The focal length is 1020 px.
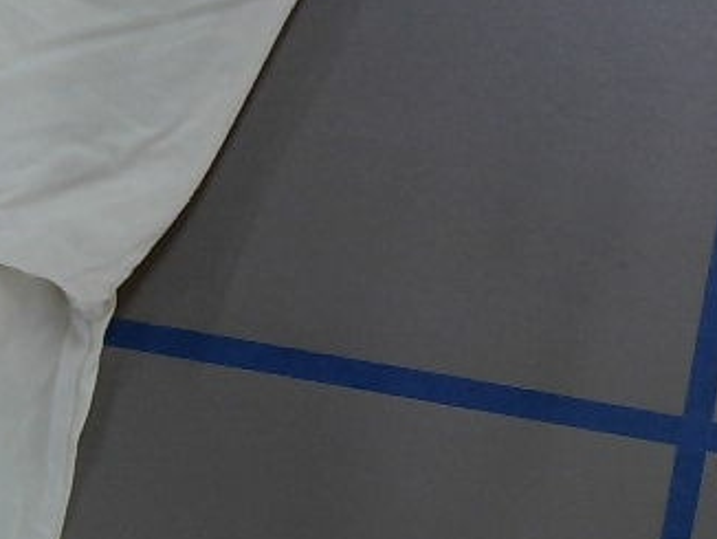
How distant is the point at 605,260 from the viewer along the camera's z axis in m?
0.342

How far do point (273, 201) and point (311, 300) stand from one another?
0.036m

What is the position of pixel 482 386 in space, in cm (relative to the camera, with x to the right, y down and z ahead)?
(4.2, 3.9, 33.9)

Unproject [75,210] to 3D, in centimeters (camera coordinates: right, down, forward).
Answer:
(-9.3, -1.9, 34.3)

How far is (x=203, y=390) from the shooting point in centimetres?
34.5

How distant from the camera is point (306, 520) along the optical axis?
1.107 ft

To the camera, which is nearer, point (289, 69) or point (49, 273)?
point (49, 273)

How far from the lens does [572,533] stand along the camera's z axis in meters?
0.332

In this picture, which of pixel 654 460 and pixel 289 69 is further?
pixel 289 69

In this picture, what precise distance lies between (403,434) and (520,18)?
0.147m

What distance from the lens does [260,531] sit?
0.338 metres

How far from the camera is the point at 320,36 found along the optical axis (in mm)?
357

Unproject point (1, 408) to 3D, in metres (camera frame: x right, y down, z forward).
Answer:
(-0.120, 0.047, 0.345)

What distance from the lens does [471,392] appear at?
0.339 meters

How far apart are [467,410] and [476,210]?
68 millimetres

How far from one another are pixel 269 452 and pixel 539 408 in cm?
9.2

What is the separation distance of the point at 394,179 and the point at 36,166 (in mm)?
120

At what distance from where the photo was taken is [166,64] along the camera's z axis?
1.153 ft

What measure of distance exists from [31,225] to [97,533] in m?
0.105

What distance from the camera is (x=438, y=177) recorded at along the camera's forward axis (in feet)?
1.143
